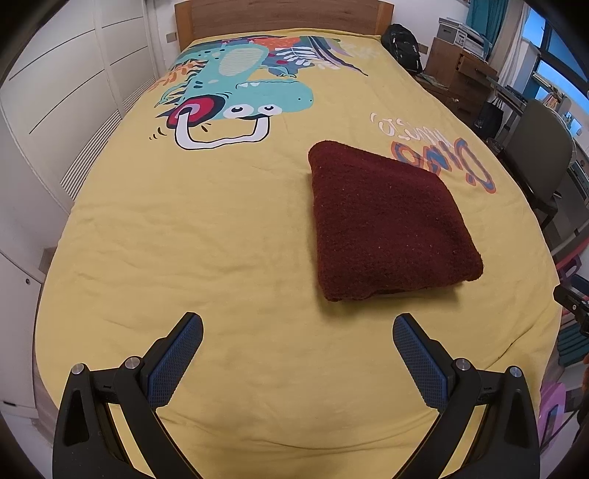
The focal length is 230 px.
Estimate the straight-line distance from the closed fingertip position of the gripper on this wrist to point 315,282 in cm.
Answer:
17.1

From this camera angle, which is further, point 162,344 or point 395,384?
point 395,384

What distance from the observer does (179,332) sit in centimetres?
8.8

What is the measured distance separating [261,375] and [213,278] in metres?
0.14

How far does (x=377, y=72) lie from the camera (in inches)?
31.64

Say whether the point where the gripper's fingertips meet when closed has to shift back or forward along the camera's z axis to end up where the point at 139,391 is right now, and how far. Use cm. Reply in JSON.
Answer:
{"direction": "back", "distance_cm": 8.1}

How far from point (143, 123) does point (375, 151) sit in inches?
27.18

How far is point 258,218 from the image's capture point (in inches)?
13.52

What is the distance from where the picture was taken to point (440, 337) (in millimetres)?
265

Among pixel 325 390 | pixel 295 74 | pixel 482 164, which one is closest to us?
pixel 325 390

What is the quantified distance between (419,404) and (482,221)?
1.279ft

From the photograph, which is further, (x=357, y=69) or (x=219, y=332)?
(x=357, y=69)

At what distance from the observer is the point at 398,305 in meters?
0.29

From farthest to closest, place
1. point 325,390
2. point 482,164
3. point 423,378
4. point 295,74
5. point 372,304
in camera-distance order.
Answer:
point 295,74 → point 482,164 → point 372,304 → point 325,390 → point 423,378

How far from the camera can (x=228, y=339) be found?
0.853 ft

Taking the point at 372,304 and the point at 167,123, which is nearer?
the point at 372,304

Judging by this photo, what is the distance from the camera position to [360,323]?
0.28m

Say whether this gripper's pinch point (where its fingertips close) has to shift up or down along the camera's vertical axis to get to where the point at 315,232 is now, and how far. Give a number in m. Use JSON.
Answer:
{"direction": "up", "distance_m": 0.059}

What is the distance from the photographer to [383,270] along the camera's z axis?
0.25m

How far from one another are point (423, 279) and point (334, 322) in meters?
0.13

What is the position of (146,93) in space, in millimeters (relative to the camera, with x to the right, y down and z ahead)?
(-683, -708, 675)

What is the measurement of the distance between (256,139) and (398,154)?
31.5 centimetres

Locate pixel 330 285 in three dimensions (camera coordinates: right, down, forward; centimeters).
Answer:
(3.9, 4.2, 25.6)

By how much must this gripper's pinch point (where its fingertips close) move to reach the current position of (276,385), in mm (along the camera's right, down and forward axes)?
(-24, 129, 107)

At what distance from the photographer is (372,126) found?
0.50m

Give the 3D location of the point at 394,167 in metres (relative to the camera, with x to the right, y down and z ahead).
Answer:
(0.157, -0.131, 0.324)

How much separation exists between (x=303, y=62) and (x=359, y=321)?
43.00 inches
